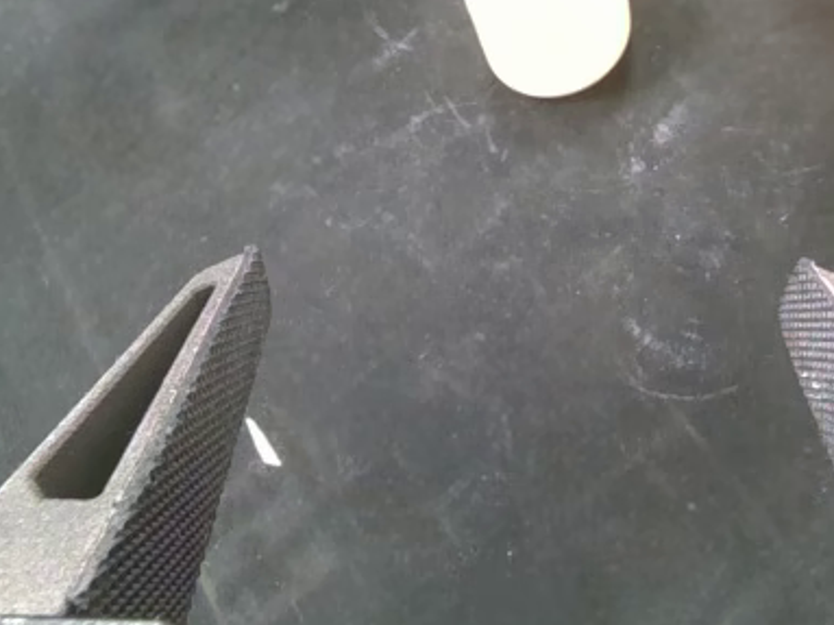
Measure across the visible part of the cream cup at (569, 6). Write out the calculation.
Actual size ≈ 5.7 cm
Edges: (467, 6), (630, 6)
Size in the image = 630 - 467 = 163 px
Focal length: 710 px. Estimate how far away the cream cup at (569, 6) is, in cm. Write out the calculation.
Distance from the camera = focal length × actual size / size in the image = 710 × 5.7 / 163 = 24.8 cm
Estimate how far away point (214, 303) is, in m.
0.109
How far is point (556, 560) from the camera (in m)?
0.212
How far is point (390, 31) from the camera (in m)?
0.300
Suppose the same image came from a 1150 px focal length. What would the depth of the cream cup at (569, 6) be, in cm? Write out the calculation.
Distance from the camera = focal length × actual size / size in the image = 1150 × 5.7 / 163 = 40.2 cm
